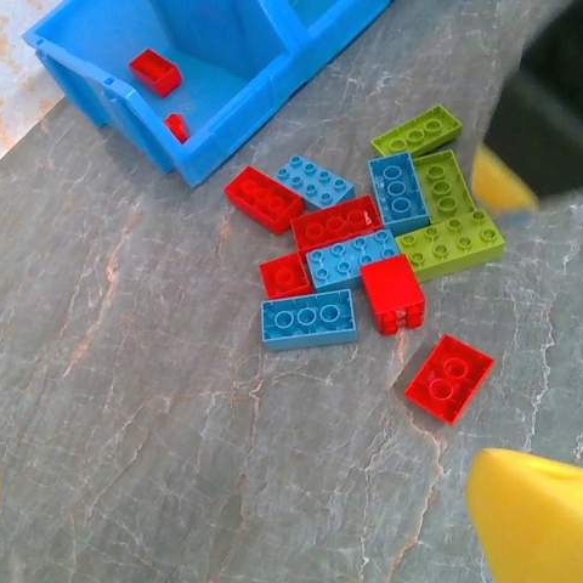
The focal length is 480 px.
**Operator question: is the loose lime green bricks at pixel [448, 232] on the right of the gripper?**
yep

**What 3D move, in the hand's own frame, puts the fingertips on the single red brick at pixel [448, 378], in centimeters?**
13.1cm right; 9.8cm down; 16.6cm forward

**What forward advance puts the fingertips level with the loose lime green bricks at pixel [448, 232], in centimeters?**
approx. 24.9cm

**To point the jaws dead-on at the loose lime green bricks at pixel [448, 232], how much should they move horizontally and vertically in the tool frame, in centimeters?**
15.2cm right; 3.4cm down

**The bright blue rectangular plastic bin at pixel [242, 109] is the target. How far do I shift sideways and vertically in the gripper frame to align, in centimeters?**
0.9cm right; 3.4cm up

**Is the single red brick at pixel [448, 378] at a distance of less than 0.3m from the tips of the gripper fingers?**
yep

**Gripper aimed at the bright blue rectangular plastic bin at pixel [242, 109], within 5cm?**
yep

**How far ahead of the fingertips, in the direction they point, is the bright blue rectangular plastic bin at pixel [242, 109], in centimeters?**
approx. 37.4cm

